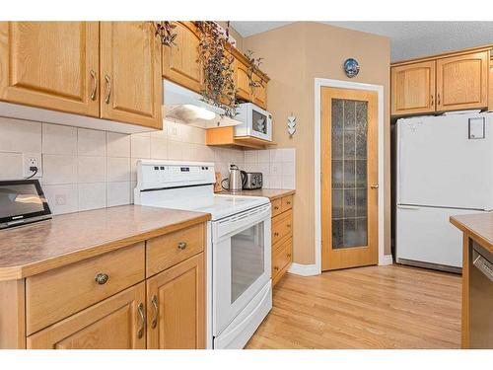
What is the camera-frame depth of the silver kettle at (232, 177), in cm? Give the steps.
Edges: (232, 163), (232, 191)
True size across the line of sight ≈ 28.4 cm
Apparent size = 191 - 163 = 28 px
Focal length ≈ 250 px
Distance from the camera = focal length · true size / apparent size = 250 · 28.4 / 28 = 253.6 cm
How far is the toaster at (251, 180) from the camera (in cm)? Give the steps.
Edges: (244, 181), (263, 181)
True size across the line of sight ≈ 19.8 cm
Apparent size = 263 - 244 = 19 px
Distance from the camera = focal length · true size / apparent size = 250 · 19.8 / 19 = 260.5 cm
